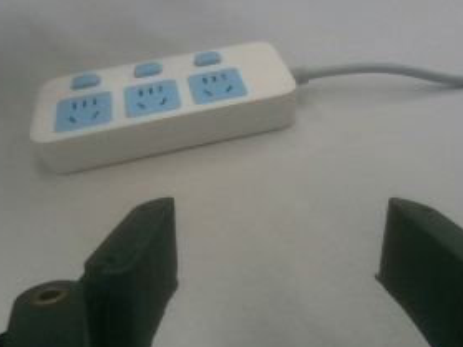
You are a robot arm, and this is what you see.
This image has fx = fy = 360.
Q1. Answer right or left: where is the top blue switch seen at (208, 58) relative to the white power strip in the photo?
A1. right

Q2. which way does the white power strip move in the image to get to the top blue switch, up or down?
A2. up

